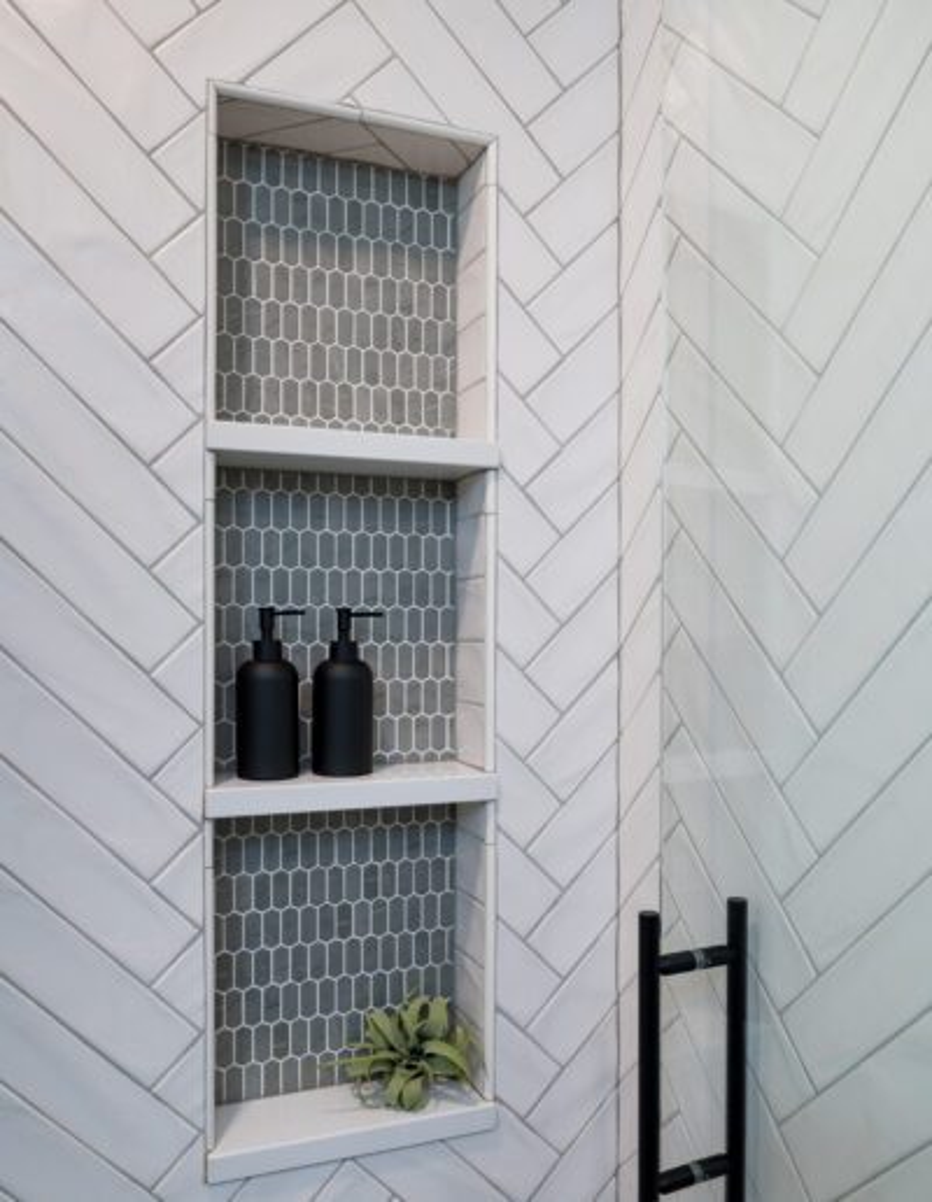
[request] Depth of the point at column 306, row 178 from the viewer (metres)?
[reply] About 1.73m
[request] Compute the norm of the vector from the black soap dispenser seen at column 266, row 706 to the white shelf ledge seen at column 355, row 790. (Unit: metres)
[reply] About 0.13m
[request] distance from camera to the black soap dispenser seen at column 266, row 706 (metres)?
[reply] About 1.61m
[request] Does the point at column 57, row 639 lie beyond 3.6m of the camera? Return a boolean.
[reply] False
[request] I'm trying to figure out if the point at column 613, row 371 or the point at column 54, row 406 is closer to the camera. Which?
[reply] The point at column 54, row 406
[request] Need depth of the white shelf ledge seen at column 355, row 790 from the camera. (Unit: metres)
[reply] About 1.61m
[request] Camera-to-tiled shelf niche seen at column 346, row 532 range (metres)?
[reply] About 1.74m
